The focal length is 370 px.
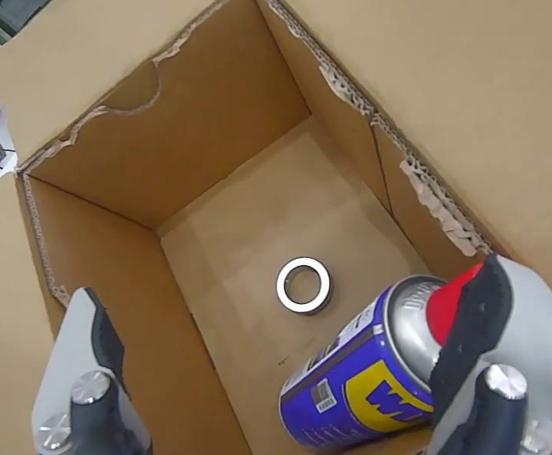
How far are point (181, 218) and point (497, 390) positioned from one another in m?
0.39

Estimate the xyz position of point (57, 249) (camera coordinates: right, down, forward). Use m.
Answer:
(-0.163, 0.017, 0.279)

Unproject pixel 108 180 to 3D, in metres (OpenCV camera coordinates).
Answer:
(-0.154, -0.042, 0.349)

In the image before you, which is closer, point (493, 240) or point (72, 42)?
point (493, 240)

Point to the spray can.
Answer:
[343,387]

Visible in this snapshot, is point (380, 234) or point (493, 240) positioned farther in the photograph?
point (380, 234)

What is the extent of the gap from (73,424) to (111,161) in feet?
0.97

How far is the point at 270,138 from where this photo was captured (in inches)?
15.60

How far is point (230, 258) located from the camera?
38.5cm

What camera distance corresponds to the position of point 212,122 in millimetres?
350

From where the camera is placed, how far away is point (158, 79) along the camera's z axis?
0.969 feet

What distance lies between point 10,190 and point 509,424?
0.34 metres

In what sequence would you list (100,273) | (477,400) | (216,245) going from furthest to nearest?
(216,245) → (100,273) → (477,400)

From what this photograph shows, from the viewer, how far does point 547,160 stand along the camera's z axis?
14.3 centimetres

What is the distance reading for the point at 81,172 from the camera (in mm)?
329

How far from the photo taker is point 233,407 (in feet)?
1.08

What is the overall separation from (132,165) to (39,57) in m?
0.11

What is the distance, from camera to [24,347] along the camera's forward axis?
0.23 m
